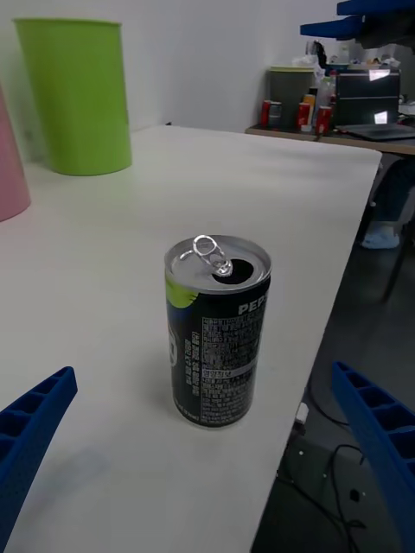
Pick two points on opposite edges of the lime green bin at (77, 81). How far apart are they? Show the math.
Physical span ≈ 14.4 cm
Edges: (35, 98), (124, 91)
Span in the image = √((124 − 35)² + (98 − 91)²) = 89 px
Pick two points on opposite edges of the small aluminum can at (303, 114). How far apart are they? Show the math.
Physical span ≈ 9.8 cm
Edges: (302, 126), (305, 103)
Span in the image = √((305 − 302)² + (126 − 103)²) = 23 px
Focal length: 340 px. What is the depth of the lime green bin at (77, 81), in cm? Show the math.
Distance from the camera = focal length × physical span ÷ span in the image = 340 × 14.4 ÷ 89 = 55.0 cm
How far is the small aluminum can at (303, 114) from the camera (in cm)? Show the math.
Distance from the camera = focal length × physical span ÷ span in the image = 340 × 9.8 ÷ 23 = 144.9 cm
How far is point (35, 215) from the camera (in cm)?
45.8
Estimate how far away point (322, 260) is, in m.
0.36
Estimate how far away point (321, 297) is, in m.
0.31
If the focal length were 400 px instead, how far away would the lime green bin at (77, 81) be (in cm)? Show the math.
Distance from the camera = focal length × physical span ÷ span in the image = 400 × 14.4 ÷ 89 = 64.7 cm
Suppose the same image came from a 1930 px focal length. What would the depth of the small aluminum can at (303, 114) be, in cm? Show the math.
Distance from the camera = focal length × physical span ÷ span in the image = 1930 × 9.8 ÷ 23 = 822.3 cm
